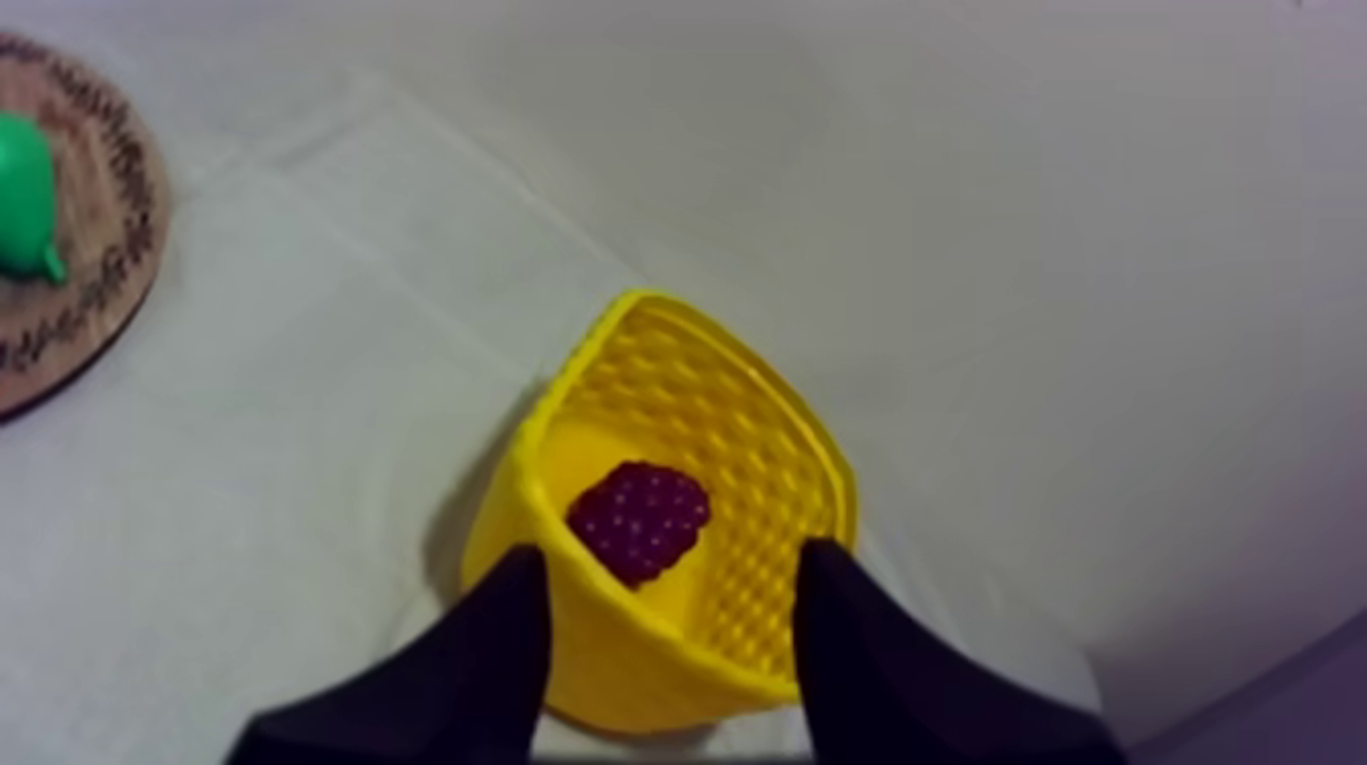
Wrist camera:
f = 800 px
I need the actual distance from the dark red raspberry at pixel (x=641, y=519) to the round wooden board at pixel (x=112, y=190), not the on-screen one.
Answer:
33.9 cm
